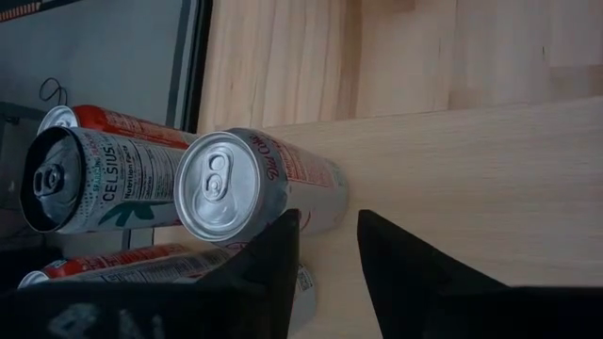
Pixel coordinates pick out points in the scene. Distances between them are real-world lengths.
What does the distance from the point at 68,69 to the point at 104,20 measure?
474mm

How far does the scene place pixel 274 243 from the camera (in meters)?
0.076

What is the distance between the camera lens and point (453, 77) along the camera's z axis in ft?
1.154

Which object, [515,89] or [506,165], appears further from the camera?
[515,89]

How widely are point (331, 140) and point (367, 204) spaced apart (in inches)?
2.46

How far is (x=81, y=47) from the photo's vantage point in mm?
2206

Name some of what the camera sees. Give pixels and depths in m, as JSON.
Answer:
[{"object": "orange-red can", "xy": [112, 122], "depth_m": 0.218}, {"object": "white can", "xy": [254, 184], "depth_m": 0.145}]

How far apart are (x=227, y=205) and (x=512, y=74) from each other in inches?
13.40

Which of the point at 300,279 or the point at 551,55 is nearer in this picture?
the point at 300,279

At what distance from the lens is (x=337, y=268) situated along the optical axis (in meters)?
0.243

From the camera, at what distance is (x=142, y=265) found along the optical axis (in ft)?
0.660

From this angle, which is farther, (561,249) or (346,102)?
(346,102)

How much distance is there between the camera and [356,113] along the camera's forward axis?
0.397 meters

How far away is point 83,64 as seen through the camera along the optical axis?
217.2cm

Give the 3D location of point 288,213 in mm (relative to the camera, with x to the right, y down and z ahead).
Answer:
(-5, 14, 101)

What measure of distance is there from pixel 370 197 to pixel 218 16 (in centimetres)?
44.6

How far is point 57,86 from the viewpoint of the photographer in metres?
2.273

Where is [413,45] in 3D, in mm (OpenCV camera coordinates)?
(136, -157, 376)
